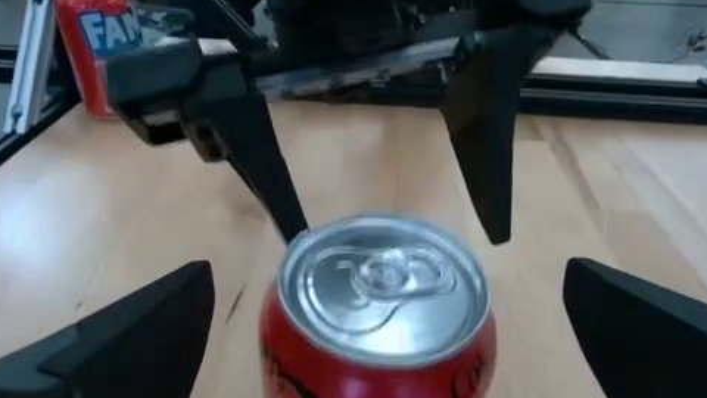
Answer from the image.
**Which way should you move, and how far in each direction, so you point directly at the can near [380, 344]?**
I'd say 0.1 in left and 0.4 in down.

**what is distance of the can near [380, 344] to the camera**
Somewhere near 4.2 in.

